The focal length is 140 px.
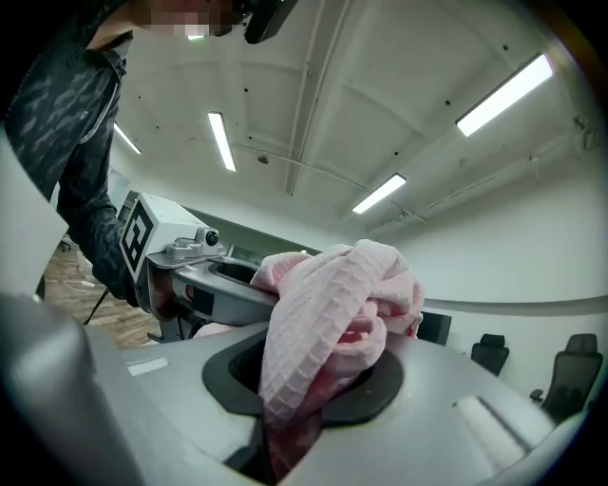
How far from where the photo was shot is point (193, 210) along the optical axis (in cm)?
307.1

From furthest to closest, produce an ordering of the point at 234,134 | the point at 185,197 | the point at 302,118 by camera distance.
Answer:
the point at 185,197, the point at 234,134, the point at 302,118

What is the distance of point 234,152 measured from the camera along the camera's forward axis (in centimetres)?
266.0

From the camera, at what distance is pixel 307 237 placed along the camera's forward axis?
355.7 cm

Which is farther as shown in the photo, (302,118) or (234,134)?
(234,134)

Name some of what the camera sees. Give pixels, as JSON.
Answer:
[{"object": "pink cloth", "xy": [318, 342]}]

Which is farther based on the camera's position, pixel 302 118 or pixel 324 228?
pixel 324 228

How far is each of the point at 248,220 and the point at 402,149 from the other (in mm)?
3367

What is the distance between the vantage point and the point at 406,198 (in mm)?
2372

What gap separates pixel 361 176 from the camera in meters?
2.47

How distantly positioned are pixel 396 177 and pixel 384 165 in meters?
0.72

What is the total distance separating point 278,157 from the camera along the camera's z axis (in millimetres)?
1972

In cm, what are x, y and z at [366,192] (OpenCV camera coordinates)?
(131.7, -117.7, 279.4)

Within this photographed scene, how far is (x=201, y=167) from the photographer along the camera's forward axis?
10.423 feet

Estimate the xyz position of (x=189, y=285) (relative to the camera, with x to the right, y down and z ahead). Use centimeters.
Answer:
(-9.1, 3.0, 9.4)

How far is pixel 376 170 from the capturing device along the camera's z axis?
2.22m

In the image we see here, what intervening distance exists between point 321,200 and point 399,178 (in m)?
2.26

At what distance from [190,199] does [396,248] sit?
5.29 meters
